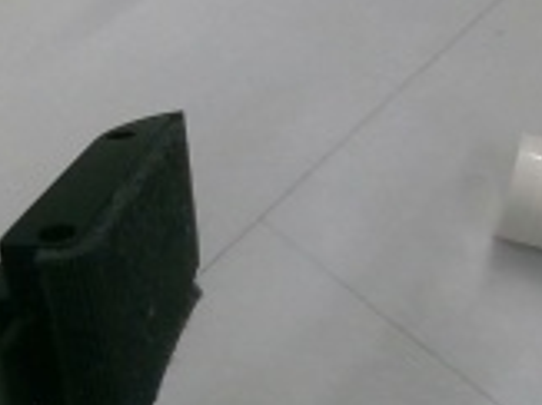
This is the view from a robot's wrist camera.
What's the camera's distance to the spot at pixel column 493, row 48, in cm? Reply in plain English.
Looks like 20.7cm.
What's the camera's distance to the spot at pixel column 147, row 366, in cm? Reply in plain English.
Looks like 9.1cm.
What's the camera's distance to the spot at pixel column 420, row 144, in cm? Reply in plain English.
Looks like 19.0cm.
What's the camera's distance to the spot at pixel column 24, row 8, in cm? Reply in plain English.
Looks like 23.0cm.
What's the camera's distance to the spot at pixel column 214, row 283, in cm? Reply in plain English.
Looks like 17.4cm.
